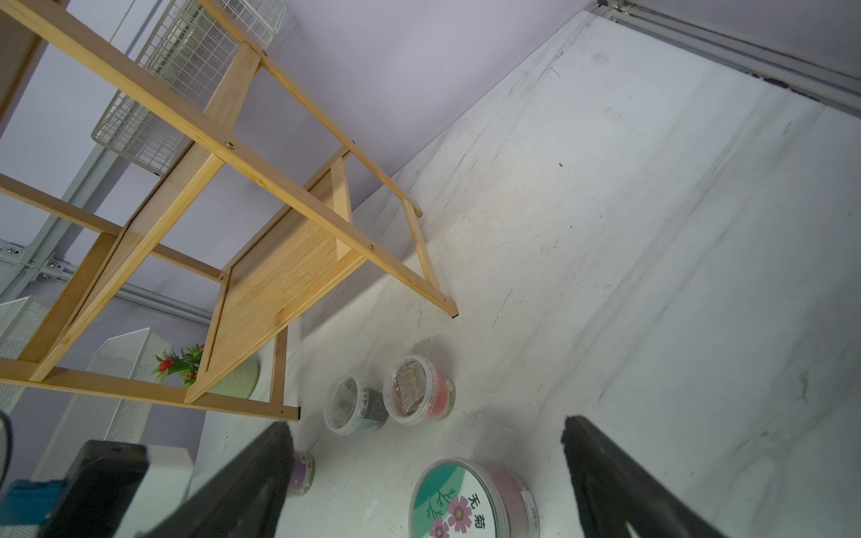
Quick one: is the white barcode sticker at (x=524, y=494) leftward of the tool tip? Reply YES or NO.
NO
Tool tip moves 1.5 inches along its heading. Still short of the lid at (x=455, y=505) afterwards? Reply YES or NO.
YES
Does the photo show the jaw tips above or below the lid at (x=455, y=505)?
In the photo, the jaw tips are above the lid at (x=455, y=505).
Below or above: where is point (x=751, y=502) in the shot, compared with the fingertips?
In the shot, point (x=751, y=502) is below the fingertips.
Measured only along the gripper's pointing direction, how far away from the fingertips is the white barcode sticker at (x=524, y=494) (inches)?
Roughly 3.8 inches ahead of the tips.
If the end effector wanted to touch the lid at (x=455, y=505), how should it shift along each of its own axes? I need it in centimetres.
Measured from the fingertips in the gripper frame, the lid at (x=455, y=505) lies 2.3 centimetres to the right, 18.0 centimetres down and 7.2 centimetres forward.
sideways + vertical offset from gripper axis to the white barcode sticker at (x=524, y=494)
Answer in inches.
It's 3.5 inches to the right and 8.3 inches down in the gripper's frame.
